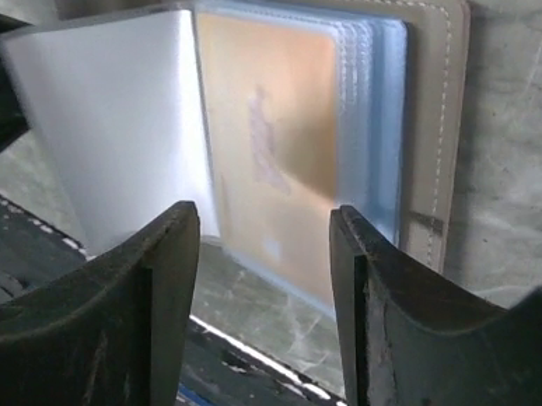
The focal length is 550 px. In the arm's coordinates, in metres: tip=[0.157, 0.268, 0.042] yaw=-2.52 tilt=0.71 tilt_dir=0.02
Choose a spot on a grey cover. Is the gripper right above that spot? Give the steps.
Grey cover: pixel (444, 95)
Spot straight below the gripper: (310, 179)
Offset right in the image: about 0.031 m
Offset up in the image: about 0.029 m
Image right, in the arm's axes = (cos(yaw), sin(yaw)) = (cos(-2.52), sin(-2.52)) = (-0.813, -0.582)
Image up, in the arm's axes = (-sin(yaw), cos(yaw)) = (0.582, -0.813)
Move = offset right * image right + offset up * image up = 0.031 * (-0.813, -0.582) + 0.029 * (0.582, -0.813) = (-0.008, -0.042) m
Goal = tip + move = (0.157, 0.268) + (-0.008, -0.042) = (0.149, 0.226) m
Distance to move = sqrt((-0.008)^2 + (-0.042)^2) = 0.043 m
Lined up (within 0.02 m)? 0.043 >= 0.02, so no
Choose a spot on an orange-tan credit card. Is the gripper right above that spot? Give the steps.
Orange-tan credit card: pixel (268, 137)
Spot straight below the gripper: (310, 179)
Offset right in the image: about -0.016 m
Offset up in the image: about 0.009 m
Image right, in the arm's axes = (cos(yaw), sin(yaw)) = (cos(-2.52), sin(-2.52)) = (-0.813, -0.582)
Image up, in the arm's axes = (-sin(yaw), cos(yaw)) = (0.582, -0.813)
Move = offset right * image right + offset up * image up = -0.016 * (-0.813, -0.582) + 0.009 * (0.582, -0.813) = (0.018, 0.002) m
Goal = tip + move = (0.157, 0.268) + (0.018, 0.002) = (0.175, 0.270) m
Distance to move = sqrt(0.018^2 + 0.002^2) = 0.018 m
Lined up (within 0.02 m)? 0.018 < 0.02, so yes
